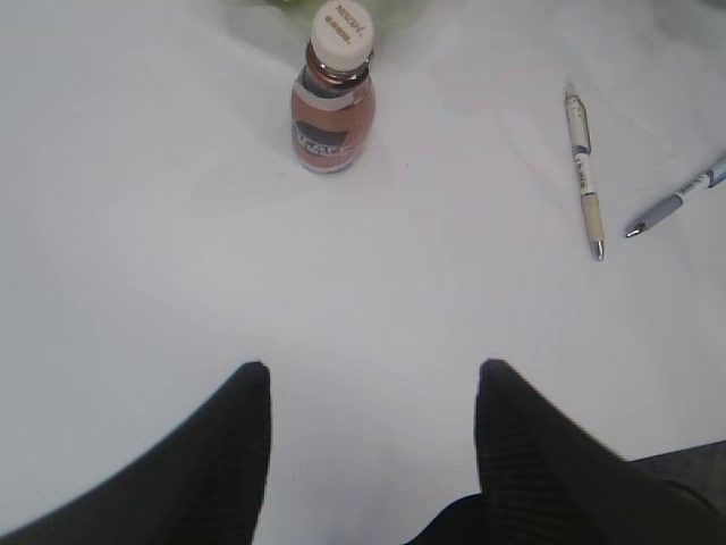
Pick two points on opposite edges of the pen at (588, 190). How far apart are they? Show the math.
True span ≈ 15.3 cm
Edges: (571, 82), (600, 261)
Span in the image = sqrt((600 - 571)^2 + (261 - 82)^2) = 181 px
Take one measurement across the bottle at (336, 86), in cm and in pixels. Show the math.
True span ≈ 4.9 cm
Edges: (294, 86), (372, 86)
Span in the image = 372 - 294 = 78 px
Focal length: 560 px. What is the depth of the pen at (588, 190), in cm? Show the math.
Distance from the camera = focal length * true span / span in the image = 560 * 15.3 / 181 = 47.3 cm
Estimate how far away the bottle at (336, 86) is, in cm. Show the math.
Distance from the camera = focal length * true span / span in the image = 560 * 4.9 / 78 = 35.2 cm
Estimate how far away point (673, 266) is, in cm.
46.1
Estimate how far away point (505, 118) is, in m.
0.465
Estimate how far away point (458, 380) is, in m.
0.429
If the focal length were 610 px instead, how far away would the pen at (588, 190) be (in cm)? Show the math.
Distance from the camera = focal length * true span / span in the image = 610 * 15.3 / 181 = 51.6 cm
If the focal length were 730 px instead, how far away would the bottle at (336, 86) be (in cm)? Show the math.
Distance from the camera = focal length * true span / span in the image = 730 * 4.9 / 78 = 45.9 cm
